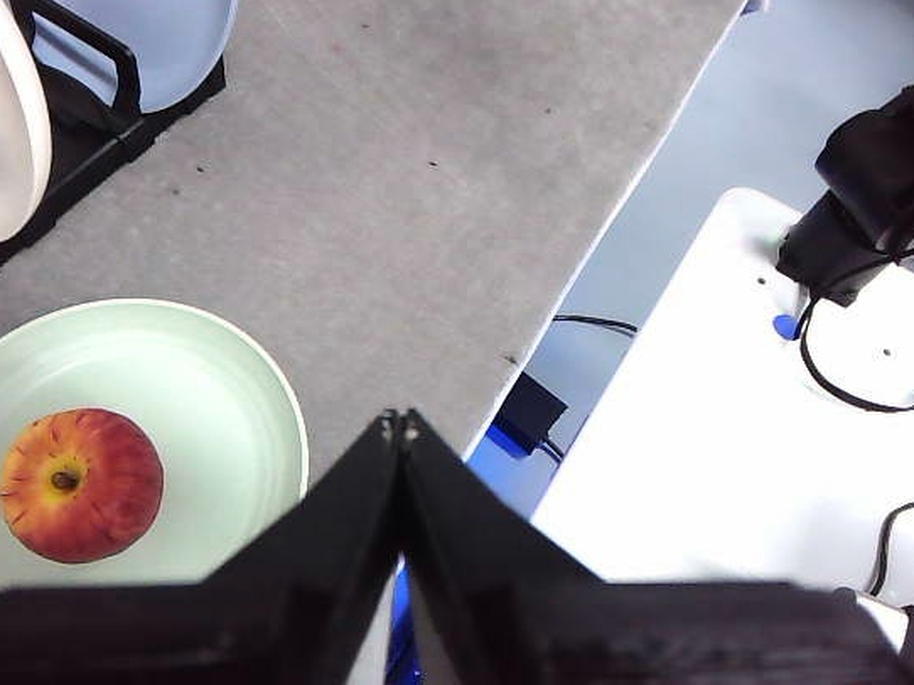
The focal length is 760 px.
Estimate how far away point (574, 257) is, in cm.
53.3
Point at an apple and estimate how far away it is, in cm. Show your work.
Pixel: (80, 474)
Endpoints: (56, 414), (104, 557)
Size in the image = √((104 - 56)² + (557 - 414)²) = 151 px
Actual size ≈ 6.8 cm
Distance = focal length · actual size / size in the image = 760 · 6.8 / 151 = 34.2 cm
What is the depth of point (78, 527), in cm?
33.9
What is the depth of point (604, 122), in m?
0.60
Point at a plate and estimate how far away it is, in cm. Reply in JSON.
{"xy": [167, 365], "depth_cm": 44.7}
